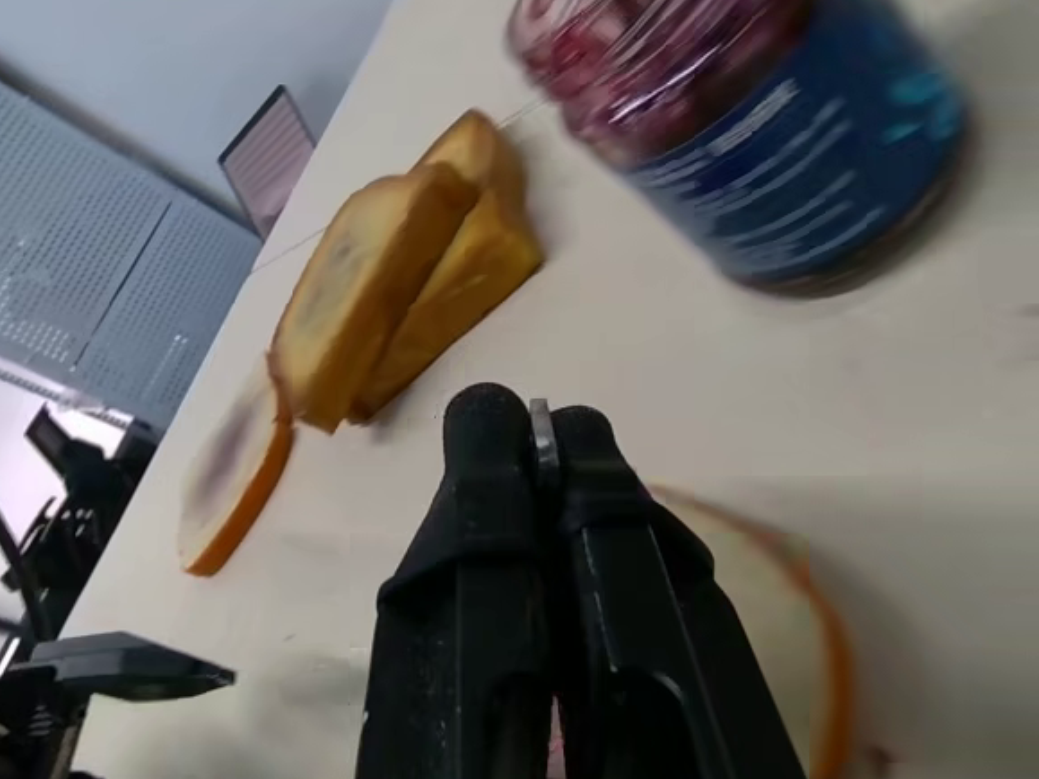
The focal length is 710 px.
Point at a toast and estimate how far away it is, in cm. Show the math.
Position in the image: (386, 237)
Opposite edges: (289, 401), (433, 163)
Span in pixels = √((433 − 289)² + (401 − 163)²) = 278 px
Real span ≈ 10.8 cm
Distance = focal length × real span ÷ span in pixels = 710 × 10.8 ÷ 278 = 27.6 cm
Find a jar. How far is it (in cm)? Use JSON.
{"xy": [761, 94], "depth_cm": 11.6}
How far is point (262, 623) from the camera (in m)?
0.29
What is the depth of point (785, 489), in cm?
13.7
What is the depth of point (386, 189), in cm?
30.9
